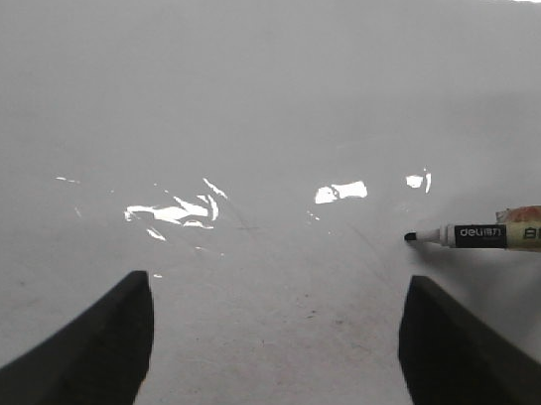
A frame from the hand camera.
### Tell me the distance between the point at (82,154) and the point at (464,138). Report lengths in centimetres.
24 centimetres

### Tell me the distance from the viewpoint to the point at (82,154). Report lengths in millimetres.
220 millimetres

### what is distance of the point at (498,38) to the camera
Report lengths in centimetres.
33 centimetres

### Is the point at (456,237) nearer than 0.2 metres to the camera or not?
no

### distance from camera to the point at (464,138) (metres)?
0.32 metres

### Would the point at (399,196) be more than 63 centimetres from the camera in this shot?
no

